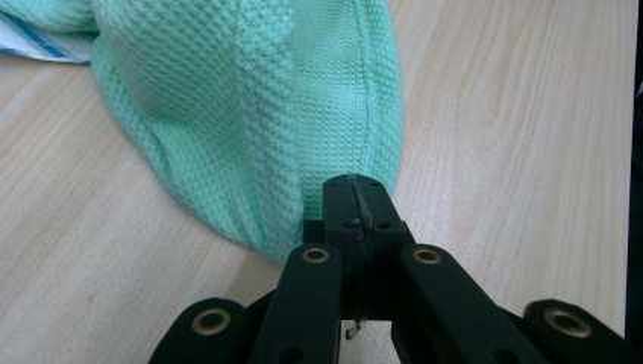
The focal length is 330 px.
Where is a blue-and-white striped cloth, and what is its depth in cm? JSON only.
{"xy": [29, 41], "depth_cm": 11.5}
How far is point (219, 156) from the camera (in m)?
0.090
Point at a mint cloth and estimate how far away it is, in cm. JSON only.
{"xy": [249, 85], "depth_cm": 7.5}
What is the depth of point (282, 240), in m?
0.087
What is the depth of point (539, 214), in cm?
13.2
